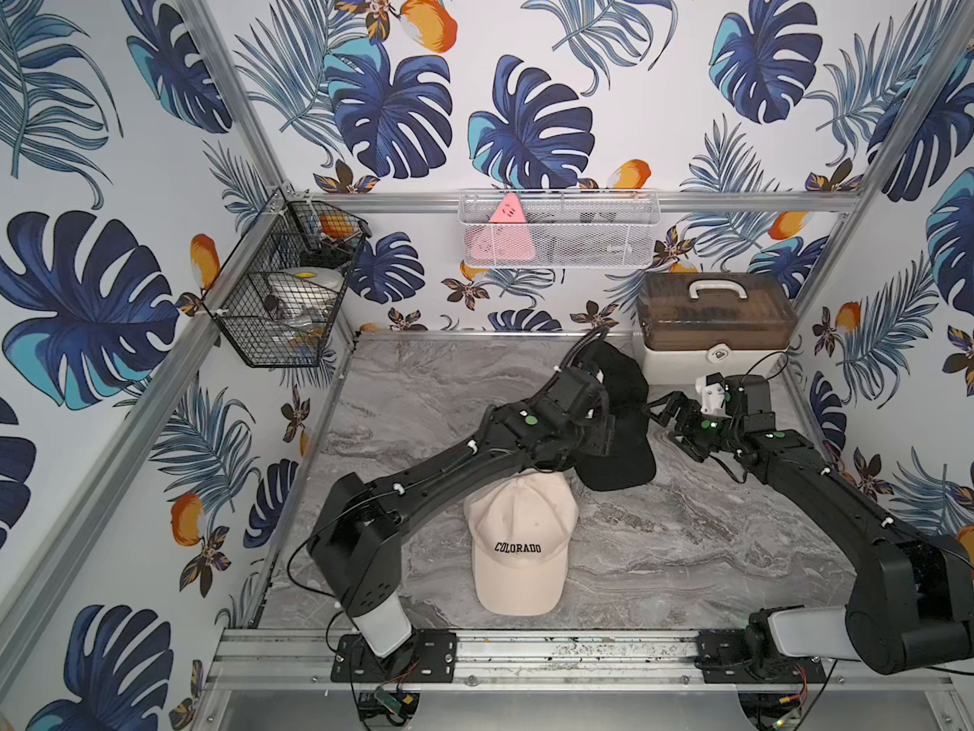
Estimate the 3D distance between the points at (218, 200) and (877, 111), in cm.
118.4
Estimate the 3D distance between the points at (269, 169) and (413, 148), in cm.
27.9
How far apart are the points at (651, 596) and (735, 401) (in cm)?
39.6
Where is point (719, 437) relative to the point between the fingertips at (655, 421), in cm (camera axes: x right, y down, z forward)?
7.1, 1.5, -13.5
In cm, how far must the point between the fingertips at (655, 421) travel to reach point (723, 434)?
16.2
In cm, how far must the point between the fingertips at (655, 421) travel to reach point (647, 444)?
16.6
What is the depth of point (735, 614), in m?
0.81
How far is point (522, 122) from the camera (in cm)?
84.3
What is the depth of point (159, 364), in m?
0.65
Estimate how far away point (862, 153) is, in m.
0.89
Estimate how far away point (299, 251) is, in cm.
96.7
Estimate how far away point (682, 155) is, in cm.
89.3
